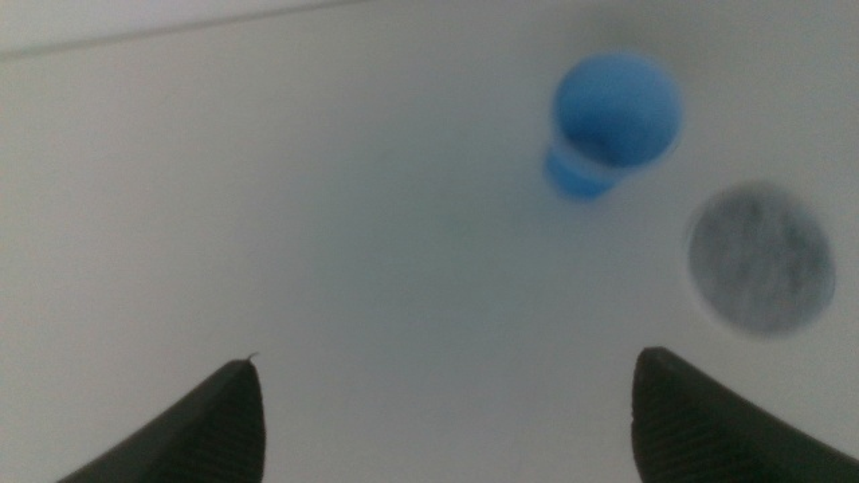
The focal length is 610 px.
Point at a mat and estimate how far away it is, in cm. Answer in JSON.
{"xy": [761, 259], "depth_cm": 36.9}
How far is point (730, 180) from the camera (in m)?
0.384
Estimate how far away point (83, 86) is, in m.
0.421
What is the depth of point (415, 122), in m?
0.404
